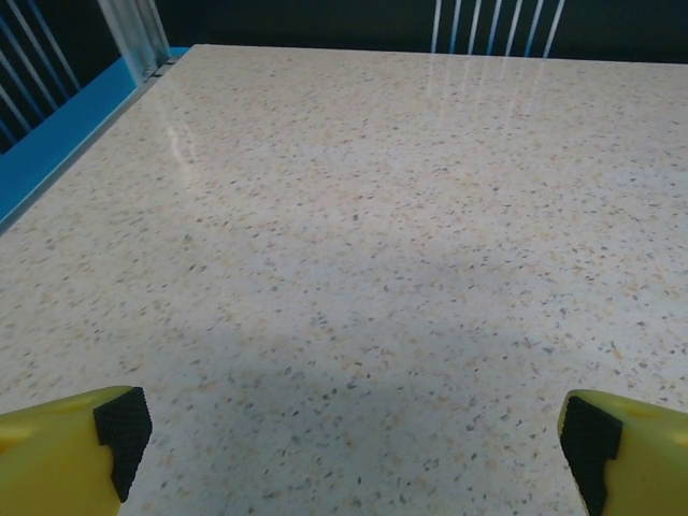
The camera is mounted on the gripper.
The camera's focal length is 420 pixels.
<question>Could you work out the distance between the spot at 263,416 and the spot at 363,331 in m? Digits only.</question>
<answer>0.06</answer>
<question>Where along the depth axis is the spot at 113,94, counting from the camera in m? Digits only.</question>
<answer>0.44</answer>
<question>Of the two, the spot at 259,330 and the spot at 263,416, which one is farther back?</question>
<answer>spot at 259,330</answer>
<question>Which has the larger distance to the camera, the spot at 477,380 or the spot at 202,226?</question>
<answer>spot at 202,226</answer>
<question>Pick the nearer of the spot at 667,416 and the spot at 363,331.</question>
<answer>spot at 667,416</answer>
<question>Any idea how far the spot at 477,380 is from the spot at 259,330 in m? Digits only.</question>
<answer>0.11</answer>
